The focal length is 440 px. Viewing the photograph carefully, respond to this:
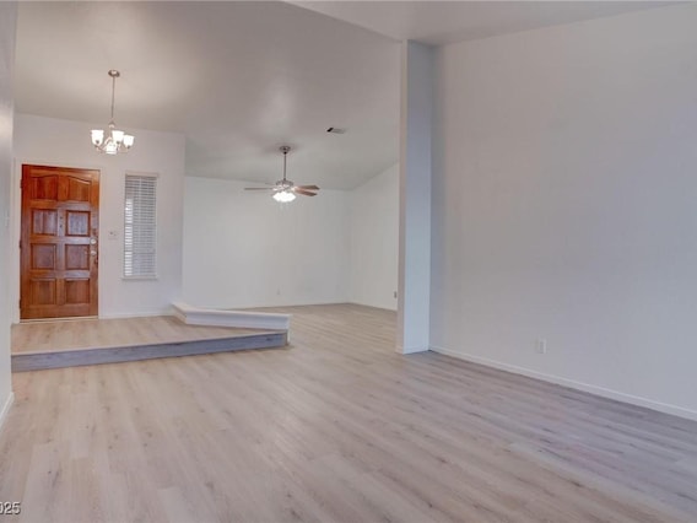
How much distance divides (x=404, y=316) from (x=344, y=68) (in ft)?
9.98

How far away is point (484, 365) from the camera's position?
4665 millimetres

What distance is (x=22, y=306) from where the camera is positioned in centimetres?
594

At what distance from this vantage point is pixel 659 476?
94.1 inches

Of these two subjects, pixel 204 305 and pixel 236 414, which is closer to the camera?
pixel 236 414

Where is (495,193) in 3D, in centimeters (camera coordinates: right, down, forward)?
(152, -70, 461)

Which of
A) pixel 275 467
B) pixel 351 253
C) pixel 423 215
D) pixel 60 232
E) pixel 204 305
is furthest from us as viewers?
pixel 351 253

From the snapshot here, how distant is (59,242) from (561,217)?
6.29 metres

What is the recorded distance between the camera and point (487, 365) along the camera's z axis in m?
4.64

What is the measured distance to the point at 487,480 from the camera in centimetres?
230

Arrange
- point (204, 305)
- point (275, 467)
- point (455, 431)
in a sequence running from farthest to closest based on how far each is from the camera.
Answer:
point (204, 305)
point (455, 431)
point (275, 467)

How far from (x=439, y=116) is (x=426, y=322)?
241 cm

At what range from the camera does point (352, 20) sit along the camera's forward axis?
4.37 meters

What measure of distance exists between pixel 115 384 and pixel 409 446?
267cm

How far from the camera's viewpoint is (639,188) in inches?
138

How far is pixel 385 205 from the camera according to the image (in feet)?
31.5

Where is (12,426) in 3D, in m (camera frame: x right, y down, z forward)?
(-2.20, 1.08, 2.88)

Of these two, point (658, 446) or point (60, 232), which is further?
point (60, 232)

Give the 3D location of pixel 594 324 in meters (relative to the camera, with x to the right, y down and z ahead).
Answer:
(2.07, 0.53, 3.76)

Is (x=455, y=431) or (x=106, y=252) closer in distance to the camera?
(x=455, y=431)

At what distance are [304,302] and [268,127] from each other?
450 centimetres

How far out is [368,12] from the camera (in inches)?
167

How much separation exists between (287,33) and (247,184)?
515 centimetres
